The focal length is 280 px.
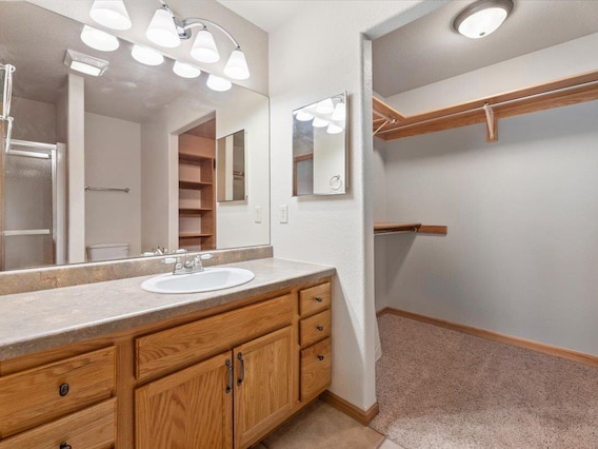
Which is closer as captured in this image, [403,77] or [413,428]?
[413,428]

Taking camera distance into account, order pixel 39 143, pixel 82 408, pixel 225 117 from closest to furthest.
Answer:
pixel 82 408
pixel 39 143
pixel 225 117

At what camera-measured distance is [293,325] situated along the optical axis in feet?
4.70

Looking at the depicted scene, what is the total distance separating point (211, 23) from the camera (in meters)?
1.63

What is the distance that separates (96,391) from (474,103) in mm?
2837

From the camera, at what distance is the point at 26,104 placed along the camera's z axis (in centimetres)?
114

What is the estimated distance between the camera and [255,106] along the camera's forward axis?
1.99 m

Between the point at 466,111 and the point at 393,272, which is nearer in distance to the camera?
the point at 466,111

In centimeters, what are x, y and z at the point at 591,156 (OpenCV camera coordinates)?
(210, -49, 210)

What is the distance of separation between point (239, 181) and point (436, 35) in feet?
5.75

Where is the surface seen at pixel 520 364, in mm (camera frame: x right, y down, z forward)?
(1637, 1033, 2141)

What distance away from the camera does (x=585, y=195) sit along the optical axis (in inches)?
84.2

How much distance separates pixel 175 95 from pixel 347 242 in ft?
4.31

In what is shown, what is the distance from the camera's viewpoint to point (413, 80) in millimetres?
2760

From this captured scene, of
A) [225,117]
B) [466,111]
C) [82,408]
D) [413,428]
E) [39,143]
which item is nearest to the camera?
[82,408]

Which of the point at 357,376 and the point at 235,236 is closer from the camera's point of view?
the point at 357,376

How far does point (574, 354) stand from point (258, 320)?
2.51 metres

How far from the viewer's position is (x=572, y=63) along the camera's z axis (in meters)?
2.14

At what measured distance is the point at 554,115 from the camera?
223cm

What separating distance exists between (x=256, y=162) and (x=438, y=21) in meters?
1.52

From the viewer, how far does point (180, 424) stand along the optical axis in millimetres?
999

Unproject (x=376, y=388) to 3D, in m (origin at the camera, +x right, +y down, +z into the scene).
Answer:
(0.50, 1.06, 1.84)

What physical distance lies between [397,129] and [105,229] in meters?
2.69
